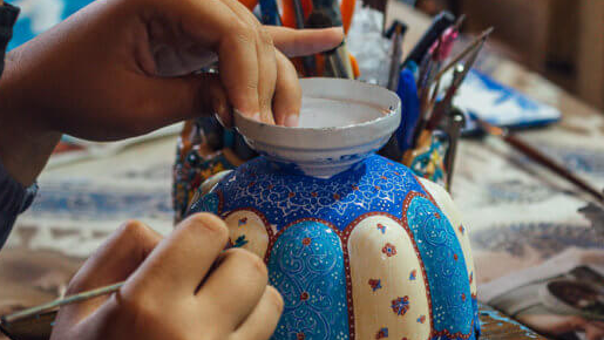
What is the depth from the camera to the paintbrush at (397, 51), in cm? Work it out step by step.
Edges: (398, 20), (388, 88)
True size across the line of sight ~ 6.0 cm
Size in the image = sqrt((398 - 388)**2 + (88 - 20)**2) = 69 px
Focal length ~ 1280 px
Distance from the camera = focal length * true size / size in the image = 1280 * 6.0 / 69 = 111.3 cm
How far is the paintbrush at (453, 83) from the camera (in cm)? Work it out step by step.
Edges: (485, 30), (434, 128)
True size across the line of sight ~ 9.9 cm
Size in the image = sqrt((485 - 434)**2 + (128 - 30)**2) = 110 px
Distance from the camera = focal length * true size / size in the image = 1280 * 9.9 / 110 = 115.2 cm
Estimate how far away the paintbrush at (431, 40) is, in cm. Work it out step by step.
Edges: (449, 13), (406, 65)
True size across the line of sight ~ 6.1 cm
Size in the image = sqrt((449 - 406)**2 + (65 - 13)**2) = 67 px
Distance from the camera = focal length * true size / size in the image = 1280 * 6.1 / 67 = 116.5 cm
